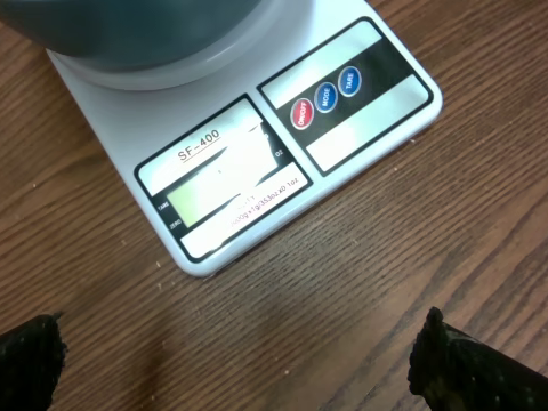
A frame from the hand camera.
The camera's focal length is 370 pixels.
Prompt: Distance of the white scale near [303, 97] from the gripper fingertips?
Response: 0.126 metres

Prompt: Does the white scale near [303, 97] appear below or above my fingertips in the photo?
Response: above

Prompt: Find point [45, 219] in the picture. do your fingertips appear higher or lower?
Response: lower

